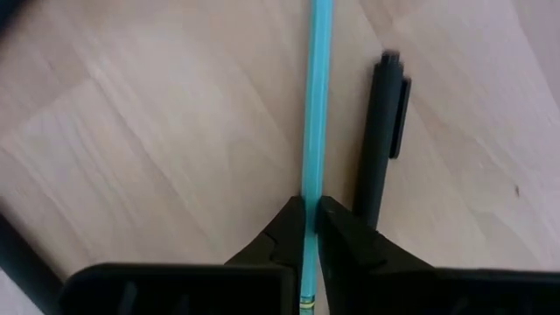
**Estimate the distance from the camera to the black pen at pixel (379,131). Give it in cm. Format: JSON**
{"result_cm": 10.0}

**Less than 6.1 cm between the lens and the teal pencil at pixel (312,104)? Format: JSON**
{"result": false}

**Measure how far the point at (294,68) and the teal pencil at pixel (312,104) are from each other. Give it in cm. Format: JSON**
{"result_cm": 1.5}

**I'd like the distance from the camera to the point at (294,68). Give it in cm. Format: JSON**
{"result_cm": 10.1}

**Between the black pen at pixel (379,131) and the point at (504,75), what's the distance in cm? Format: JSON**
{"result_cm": 5.3}

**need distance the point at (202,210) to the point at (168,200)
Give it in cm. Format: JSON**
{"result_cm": 1.3}

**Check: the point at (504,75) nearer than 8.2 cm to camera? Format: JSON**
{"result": false}

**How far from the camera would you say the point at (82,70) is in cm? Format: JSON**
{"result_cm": 9.9}

